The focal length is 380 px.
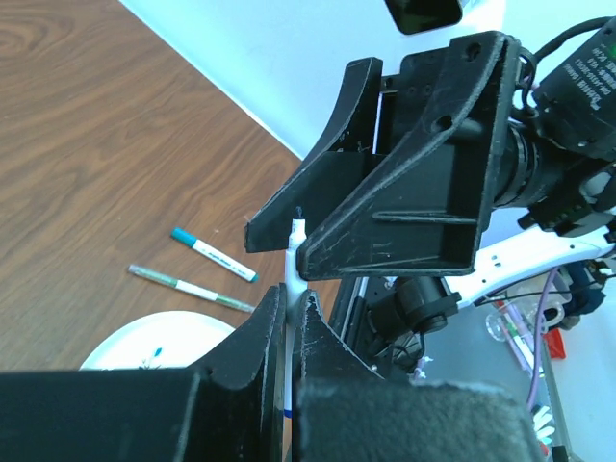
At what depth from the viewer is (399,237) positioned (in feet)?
0.513

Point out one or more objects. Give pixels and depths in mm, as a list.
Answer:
- white pen (292, 260): 140 mm

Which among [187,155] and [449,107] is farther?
[187,155]

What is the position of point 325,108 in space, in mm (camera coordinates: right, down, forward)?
(22, -241, 718)

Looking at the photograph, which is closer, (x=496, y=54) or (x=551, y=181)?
(x=496, y=54)

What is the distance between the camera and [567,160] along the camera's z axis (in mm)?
240

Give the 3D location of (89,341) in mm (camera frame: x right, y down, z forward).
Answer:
(-209, 99, 345)

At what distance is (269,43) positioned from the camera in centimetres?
67.7

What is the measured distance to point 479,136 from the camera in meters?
0.156

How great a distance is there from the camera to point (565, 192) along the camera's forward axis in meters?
0.252

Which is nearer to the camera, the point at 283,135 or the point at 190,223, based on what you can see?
the point at 190,223

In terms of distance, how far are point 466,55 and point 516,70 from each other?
0.072 ft

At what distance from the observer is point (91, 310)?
36.0 cm

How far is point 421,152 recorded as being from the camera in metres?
0.145

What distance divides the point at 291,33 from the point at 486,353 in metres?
0.725

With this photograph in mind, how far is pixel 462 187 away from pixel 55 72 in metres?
0.543

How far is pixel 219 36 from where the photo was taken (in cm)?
69.4

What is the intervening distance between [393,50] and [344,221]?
0.585 metres
